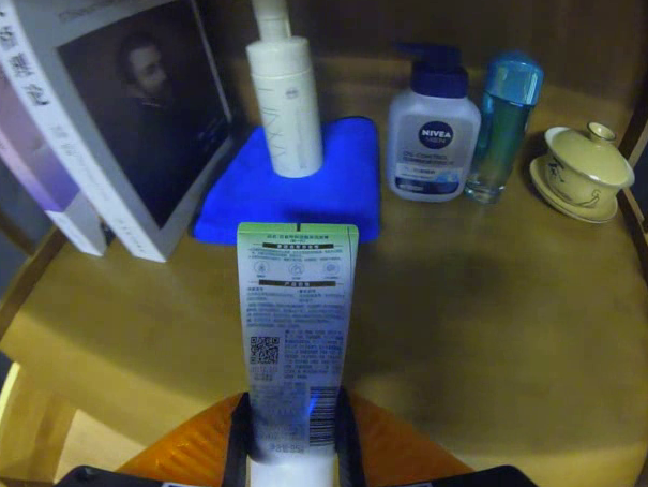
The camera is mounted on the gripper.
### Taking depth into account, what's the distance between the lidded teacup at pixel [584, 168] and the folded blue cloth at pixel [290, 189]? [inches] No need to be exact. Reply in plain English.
The real-world distance between the lidded teacup at pixel [584, 168] and the folded blue cloth at pixel [290, 189] is approximately 9 inches.

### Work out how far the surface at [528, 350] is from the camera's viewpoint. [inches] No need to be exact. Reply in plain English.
The z-distance from the camera to the surface at [528, 350] is 7 inches.

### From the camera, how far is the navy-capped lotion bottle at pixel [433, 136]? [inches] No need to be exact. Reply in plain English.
From the viewpoint of this photo, the navy-capped lotion bottle at pixel [433, 136] is 8 inches away.

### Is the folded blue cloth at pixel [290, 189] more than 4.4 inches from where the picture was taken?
Yep.

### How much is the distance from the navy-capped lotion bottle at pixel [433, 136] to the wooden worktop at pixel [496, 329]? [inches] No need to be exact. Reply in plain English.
The segment joining the navy-capped lotion bottle at pixel [433, 136] and the wooden worktop at pixel [496, 329] has a length of 6 inches.

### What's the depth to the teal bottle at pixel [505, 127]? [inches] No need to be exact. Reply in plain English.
The distance between the lens and the teal bottle at pixel [505, 127] is 8 inches.

